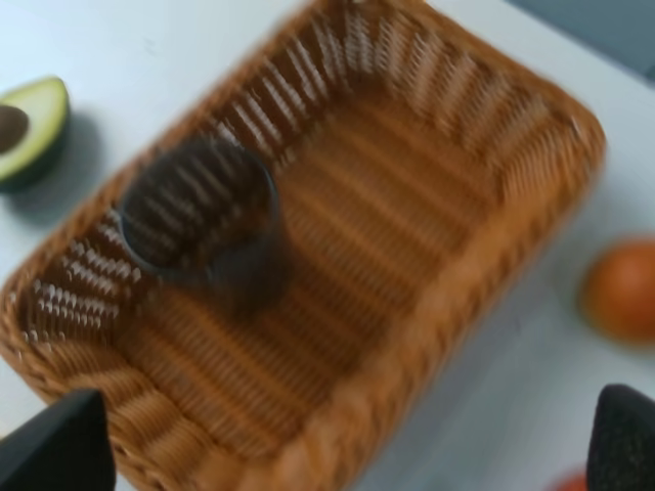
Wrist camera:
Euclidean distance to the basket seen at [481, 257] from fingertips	211 millimetres
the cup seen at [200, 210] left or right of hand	left
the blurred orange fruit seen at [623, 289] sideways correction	151 millimetres right
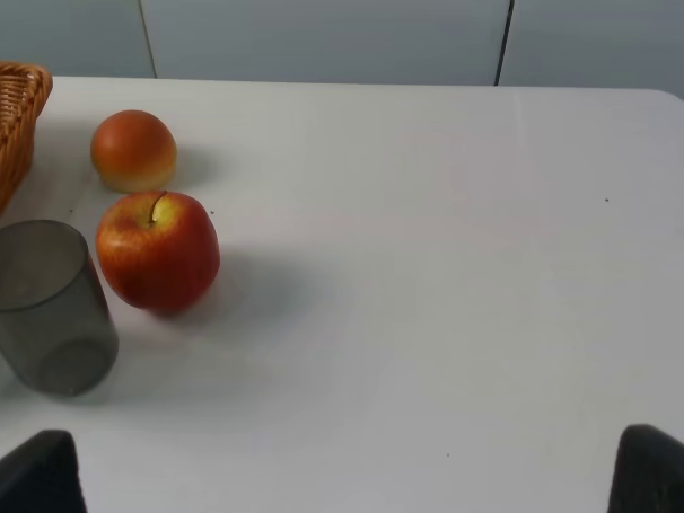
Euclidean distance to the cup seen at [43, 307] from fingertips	277 millimetres
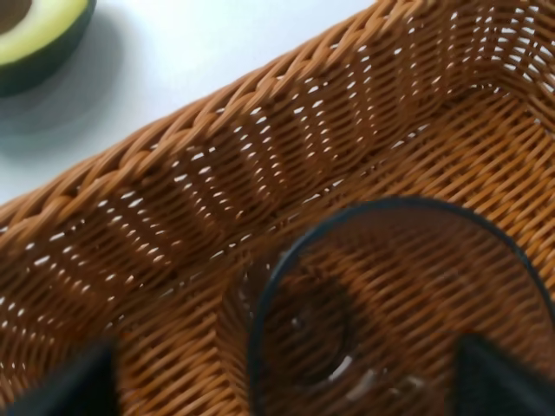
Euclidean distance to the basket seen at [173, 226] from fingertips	85 millimetres
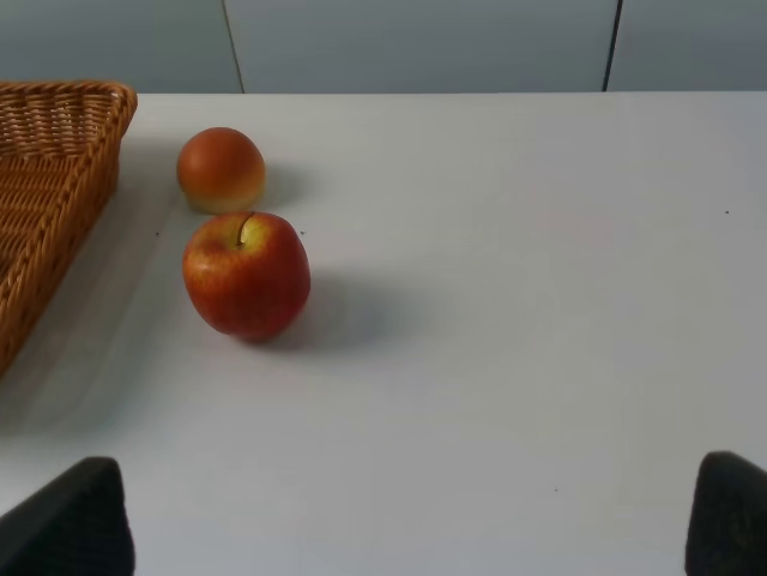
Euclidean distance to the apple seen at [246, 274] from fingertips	320 millimetres
